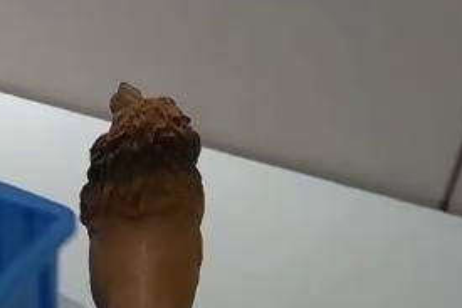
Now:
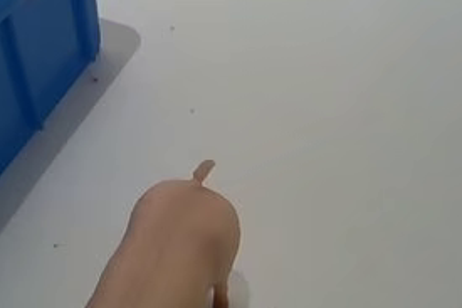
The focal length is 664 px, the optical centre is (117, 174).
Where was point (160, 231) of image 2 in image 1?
out of view
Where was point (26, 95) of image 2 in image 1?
out of view
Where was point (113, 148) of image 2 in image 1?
out of view
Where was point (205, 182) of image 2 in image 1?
out of view
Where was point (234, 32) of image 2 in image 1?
out of view
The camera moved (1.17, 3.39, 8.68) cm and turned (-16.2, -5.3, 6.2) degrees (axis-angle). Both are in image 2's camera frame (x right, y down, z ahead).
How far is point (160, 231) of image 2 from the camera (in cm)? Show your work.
Match in image 1: out of view, so can't triangulate
Estimated depth ≈ 17.2 cm
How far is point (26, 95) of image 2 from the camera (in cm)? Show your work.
Match in image 1: out of view, so can't triangulate
Estimated depth ≈ 25.2 cm
